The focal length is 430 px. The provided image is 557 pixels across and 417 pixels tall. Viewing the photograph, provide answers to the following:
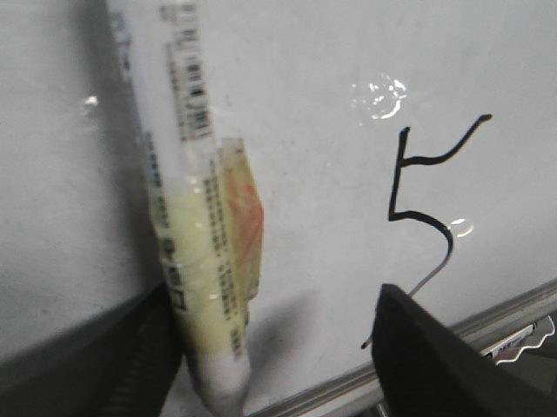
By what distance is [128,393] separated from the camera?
0.079 m

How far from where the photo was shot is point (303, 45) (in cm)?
10.0

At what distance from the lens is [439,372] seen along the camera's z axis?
0.079 metres

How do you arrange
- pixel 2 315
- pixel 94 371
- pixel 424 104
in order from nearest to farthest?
1. pixel 94 371
2. pixel 2 315
3. pixel 424 104

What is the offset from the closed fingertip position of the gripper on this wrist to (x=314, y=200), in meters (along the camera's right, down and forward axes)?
(0.011, -0.030, 0.008)

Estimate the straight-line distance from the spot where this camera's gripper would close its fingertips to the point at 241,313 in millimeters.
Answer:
23

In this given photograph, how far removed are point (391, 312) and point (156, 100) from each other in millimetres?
72

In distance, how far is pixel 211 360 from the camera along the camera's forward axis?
0.303 ft

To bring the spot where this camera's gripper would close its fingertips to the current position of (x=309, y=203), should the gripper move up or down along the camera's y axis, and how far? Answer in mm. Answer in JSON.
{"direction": "up", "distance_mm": 29}

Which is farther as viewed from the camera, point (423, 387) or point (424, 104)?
point (424, 104)

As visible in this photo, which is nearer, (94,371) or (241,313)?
(94,371)

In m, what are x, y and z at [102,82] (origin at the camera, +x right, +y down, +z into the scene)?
(-0.034, -0.021, 0.083)

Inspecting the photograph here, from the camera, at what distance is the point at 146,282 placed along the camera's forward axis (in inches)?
4.17

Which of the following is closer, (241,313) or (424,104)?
(241,313)

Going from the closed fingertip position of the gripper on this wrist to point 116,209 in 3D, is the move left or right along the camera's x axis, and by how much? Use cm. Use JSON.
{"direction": "left", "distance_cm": 3.5}

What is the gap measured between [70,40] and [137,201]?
35 millimetres

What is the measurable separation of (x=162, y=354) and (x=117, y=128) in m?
0.051

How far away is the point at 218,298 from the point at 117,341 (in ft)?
0.067

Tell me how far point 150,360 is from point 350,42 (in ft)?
0.284

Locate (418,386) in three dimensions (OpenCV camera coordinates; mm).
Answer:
(28, 40, 88)

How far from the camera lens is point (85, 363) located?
0.241ft

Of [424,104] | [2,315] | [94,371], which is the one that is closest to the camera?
[94,371]

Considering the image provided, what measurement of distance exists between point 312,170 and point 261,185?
0.017 metres

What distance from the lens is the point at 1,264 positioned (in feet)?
0.285

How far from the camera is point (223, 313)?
90 millimetres

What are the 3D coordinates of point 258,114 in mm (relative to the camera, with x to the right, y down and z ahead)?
(-5, -18, 101)

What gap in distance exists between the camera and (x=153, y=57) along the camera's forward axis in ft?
0.235
